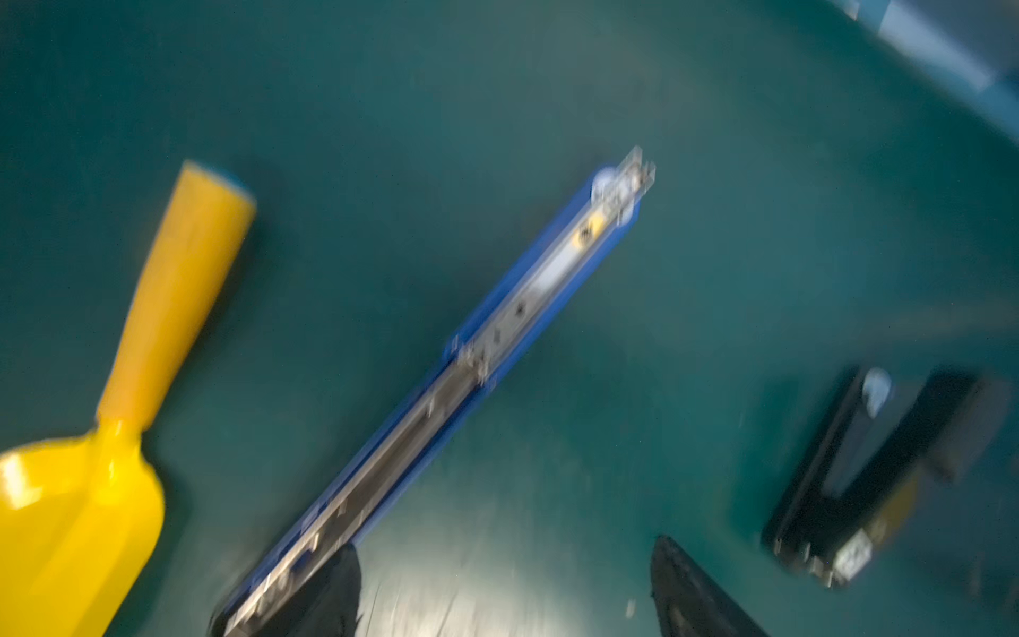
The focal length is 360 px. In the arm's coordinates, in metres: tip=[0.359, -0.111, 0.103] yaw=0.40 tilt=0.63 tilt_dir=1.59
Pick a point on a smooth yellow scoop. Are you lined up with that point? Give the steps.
Smooth yellow scoop: at (110, 484)
Where the gripper would land if it went straight down: (454, 462)
Error right in the image ≈ -0.137 m
Error up in the image ≈ 0.002 m
Image right, in the arm's axes = (cos(yaw), sin(yaw)) = (cos(0.40), sin(0.40)) = (0.921, 0.389)
Image up, in the arm's axes = (-sin(yaw), cos(yaw)) = (-0.389, 0.921)
Move = error right × image right + error up × image up = -0.137 × (0.921, 0.389) + 0.002 × (-0.389, 0.921) = (-0.127, -0.051) m
New position = tip + move = (0.359, -0.111) + (-0.127, -0.051) = (0.232, -0.162) m
Length of the move = √((-0.127)² + (-0.051)²) = 0.137 m
Lined up (within 0.02 m)? 0.137 ≥ 0.02, so no
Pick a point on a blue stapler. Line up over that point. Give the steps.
Blue stapler: at (497, 330)
Where the gripper would land if it went straight down: (454, 462)
Error right in the image ≈ 0.018 m
Error up in the image ≈ 0.062 m
Image right, in the arm's axes = (cos(yaw), sin(yaw)) = (cos(0.40), sin(0.40)) = (0.921, 0.389)
Image up, in the arm's axes = (-sin(yaw), cos(yaw)) = (-0.389, 0.921)
Move = error right × image right + error up × image up = 0.018 × (0.921, 0.389) + 0.062 × (-0.389, 0.921) = (-0.008, 0.064) m
New position = tip + move = (0.359, -0.111) + (-0.008, 0.064) = (0.351, -0.047) m
Length of the move = √((-0.008)² + 0.064²) = 0.064 m
Lined up already (within 0.02 m)? 0.064 ≥ 0.02, so no
